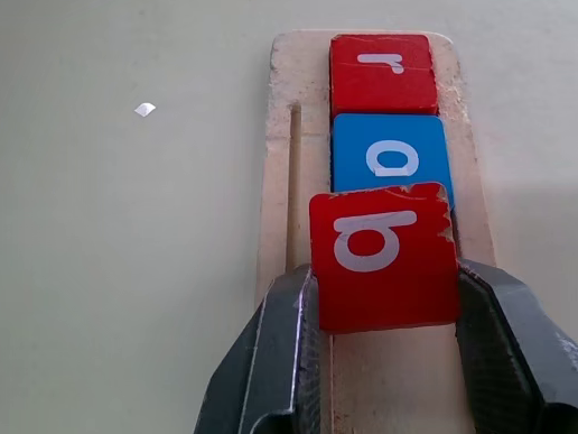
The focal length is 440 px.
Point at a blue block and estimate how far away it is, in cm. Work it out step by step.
Pixel: (382, 151)
Edge pixels: (333, 159), (448, 161)
Span in the image = √((448 − 333)² + (161 − 159)²) = 115 px
True span ≈ 3.1 cm
Distance = focal length × true span ÷ span in the image = 440 × 3.1 ÷ 115 = 11.9 cm
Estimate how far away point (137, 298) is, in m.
0.110
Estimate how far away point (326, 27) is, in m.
0.156
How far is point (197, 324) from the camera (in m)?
0.108
